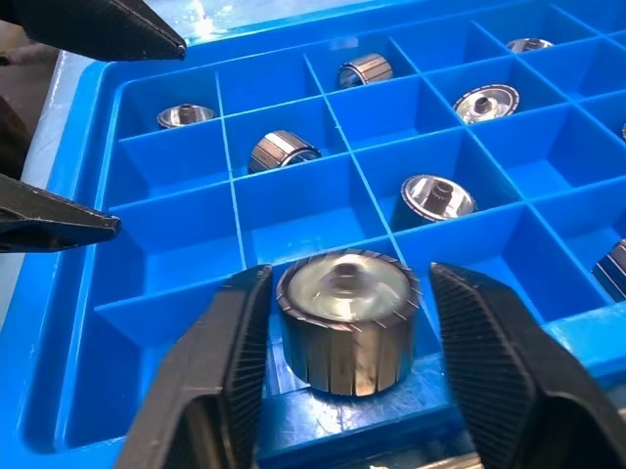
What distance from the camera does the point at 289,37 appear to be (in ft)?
0.710

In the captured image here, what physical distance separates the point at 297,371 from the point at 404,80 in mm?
165

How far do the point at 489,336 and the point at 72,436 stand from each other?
0.337 ft

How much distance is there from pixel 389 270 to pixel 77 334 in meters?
0.093

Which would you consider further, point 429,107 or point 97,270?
point 429,107

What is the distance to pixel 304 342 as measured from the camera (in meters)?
0.087

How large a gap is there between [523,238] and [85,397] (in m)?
0.158

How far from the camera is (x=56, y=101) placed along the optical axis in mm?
296

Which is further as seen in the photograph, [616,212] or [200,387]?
[616,212]

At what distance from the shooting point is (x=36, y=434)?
91 millimetres

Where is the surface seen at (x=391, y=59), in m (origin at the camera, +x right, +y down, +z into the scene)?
(0.051, -0.104, 0.227)

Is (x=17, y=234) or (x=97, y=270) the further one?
(x=97, y=270)

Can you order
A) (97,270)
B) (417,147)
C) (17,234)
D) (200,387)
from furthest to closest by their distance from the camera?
(417,147) → (97,270) → (17,234) → (200,387)

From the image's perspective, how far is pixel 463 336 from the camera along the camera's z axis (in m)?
0.083

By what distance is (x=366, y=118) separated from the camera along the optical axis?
0.698ft

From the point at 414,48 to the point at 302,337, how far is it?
0.214 meters

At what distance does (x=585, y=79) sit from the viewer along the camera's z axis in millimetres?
215

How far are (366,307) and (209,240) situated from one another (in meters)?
0.115

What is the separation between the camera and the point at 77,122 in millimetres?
173

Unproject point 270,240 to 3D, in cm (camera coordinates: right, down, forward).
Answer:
(-1.7, 0.3, 18.5)

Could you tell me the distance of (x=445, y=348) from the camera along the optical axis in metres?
0.092

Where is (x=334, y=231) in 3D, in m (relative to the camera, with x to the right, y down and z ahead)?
(0.013, -0.001, 0.186)

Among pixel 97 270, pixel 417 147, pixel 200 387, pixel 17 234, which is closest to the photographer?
pixel 200 387
